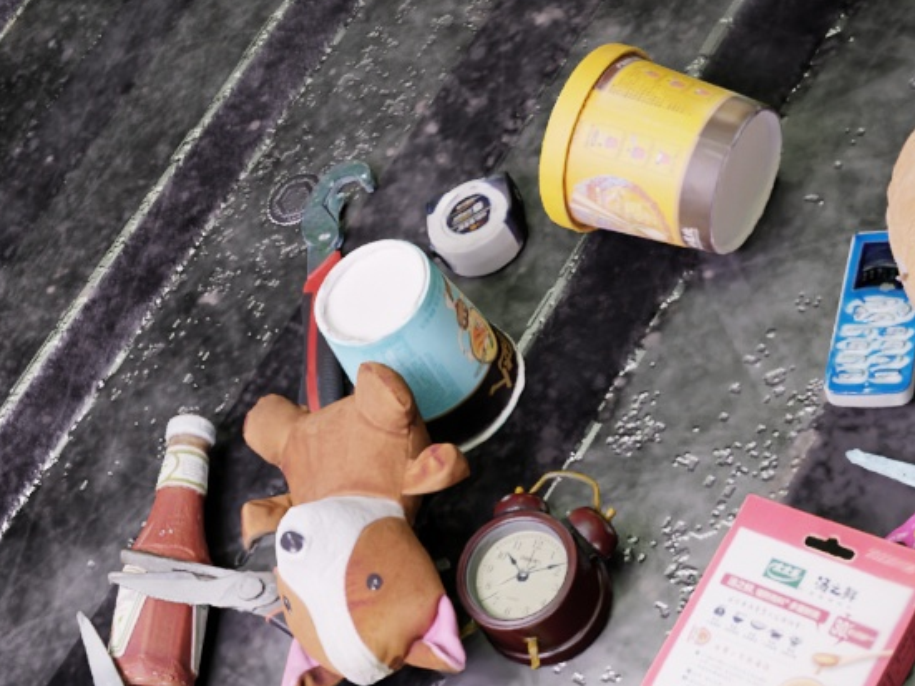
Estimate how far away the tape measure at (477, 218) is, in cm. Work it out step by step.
Endpoints: (477, 178), (477, 278)
Physical size ~ 6.9 cm
Size in the image = 278 - 178 = 100 px
Focal length ~ 1520 px
Depth = focal length * physical size / size in the image = 1520 * 6.9 / 100 = 104.9 cm
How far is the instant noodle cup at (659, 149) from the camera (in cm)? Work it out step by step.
Endpoints: (549, 116), (769, 199)
Physical size ~ 14.8 cm
Size in the image = sqrt((769 - 549)**2 + (199 - 116)**2) = 235 px
Depth = focal length * physical size / size in the image = 1520 * 14.8 / 235 = 95.7 cm
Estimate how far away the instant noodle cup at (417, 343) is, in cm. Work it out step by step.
Endpoints: (336, 261), (496, 432)
Physical size ~ 15.0 cm
Size in the image = sqrt((496 - 336)**2 + (432 - 261)**2) = 234 px
Depth = focal length * physical size / size in the image = 1520 * 15.0 / 234 = 97.4 cm
